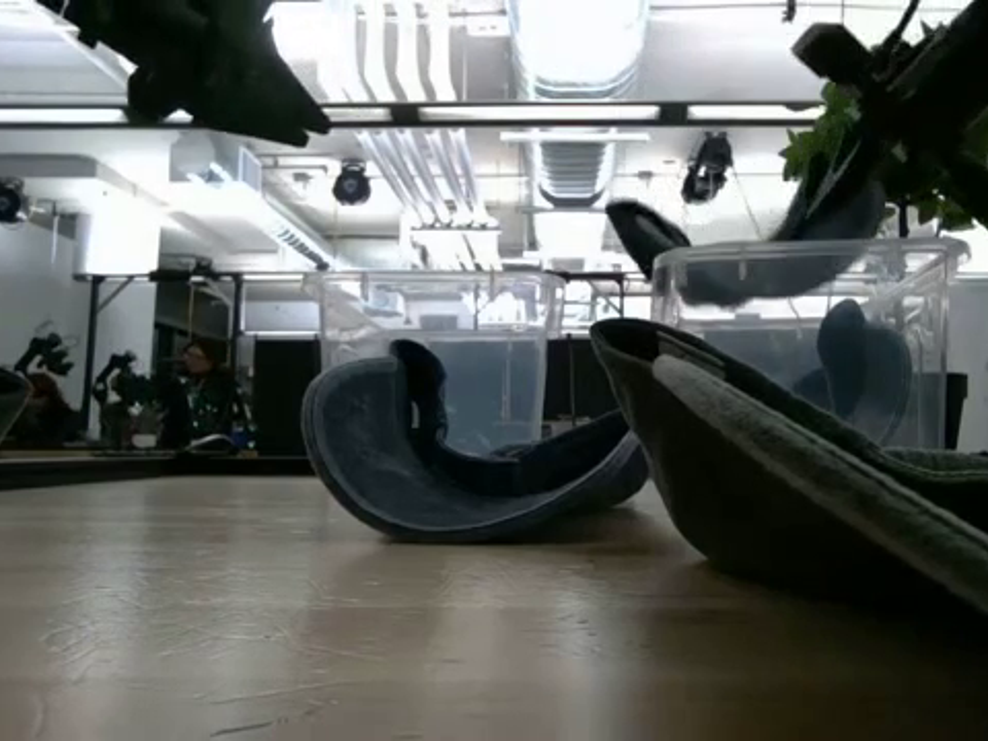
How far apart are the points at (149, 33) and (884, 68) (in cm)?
49.1
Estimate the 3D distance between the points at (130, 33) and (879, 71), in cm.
49.9
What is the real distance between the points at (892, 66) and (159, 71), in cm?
49.4
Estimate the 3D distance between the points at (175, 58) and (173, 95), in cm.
6.3
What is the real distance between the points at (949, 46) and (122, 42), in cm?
51.3
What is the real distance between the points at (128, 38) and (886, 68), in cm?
50.5
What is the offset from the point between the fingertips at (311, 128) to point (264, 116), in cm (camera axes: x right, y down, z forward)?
-3.4, -0.8, -0.2
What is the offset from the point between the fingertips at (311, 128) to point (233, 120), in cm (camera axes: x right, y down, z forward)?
-5.2, -0.1, -1.5
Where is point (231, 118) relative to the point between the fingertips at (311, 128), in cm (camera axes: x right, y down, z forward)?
-5.3, -0.2, -1.5
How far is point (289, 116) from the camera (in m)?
0.462
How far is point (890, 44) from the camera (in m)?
0.481
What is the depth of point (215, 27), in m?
0.371
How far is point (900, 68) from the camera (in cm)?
46.2
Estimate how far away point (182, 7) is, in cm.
41.6
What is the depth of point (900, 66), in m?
0.462
